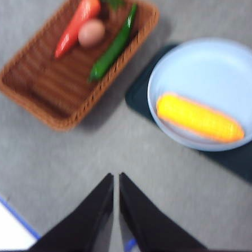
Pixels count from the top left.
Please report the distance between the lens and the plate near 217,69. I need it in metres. around 0.460 metres
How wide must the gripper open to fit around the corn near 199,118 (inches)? around 1.9 inches
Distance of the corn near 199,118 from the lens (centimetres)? around 38.9 centimetres
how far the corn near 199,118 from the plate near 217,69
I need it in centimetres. around 12.7 centimetres
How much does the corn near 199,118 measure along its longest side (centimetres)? around 13.9 centimetres
